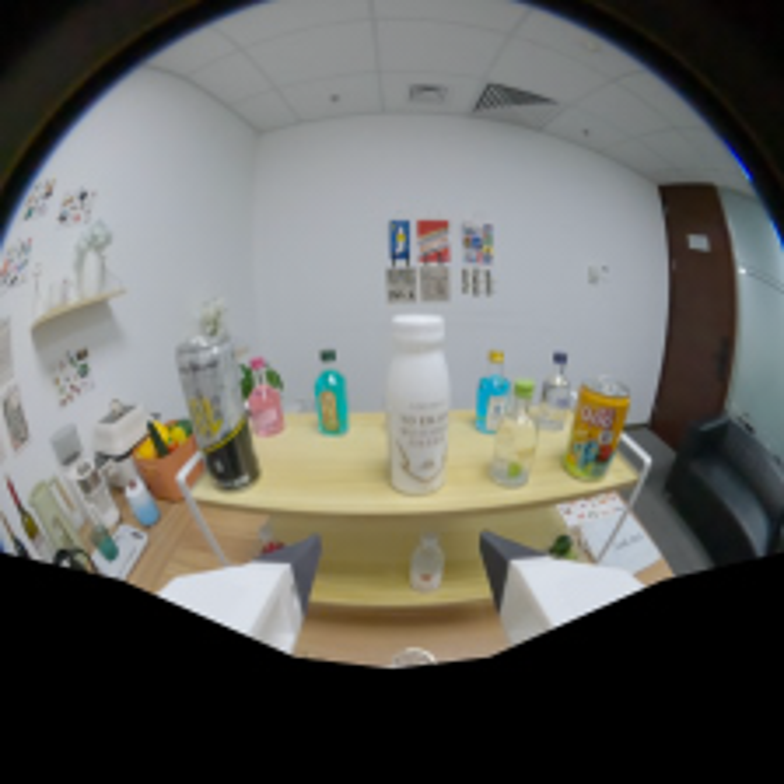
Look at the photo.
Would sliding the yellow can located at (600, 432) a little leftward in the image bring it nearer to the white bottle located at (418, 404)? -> yes
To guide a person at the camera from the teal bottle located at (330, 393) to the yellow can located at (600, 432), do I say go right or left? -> right
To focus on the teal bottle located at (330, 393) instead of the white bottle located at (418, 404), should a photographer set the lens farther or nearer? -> farther
